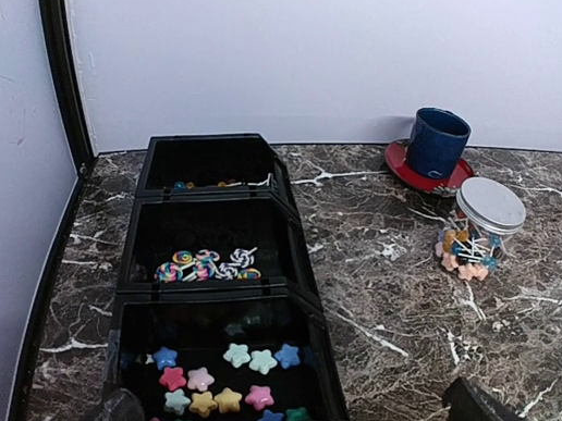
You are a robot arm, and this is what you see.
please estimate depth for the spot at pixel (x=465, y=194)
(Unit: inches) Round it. 15 in
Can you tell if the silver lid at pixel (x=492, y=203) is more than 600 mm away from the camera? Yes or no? no
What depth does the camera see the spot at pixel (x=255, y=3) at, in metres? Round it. 0.47 m
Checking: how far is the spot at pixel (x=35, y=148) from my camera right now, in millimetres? 420 mm
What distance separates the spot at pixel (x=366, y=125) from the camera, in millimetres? 631 mm
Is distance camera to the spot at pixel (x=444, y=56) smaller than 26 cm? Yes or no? no
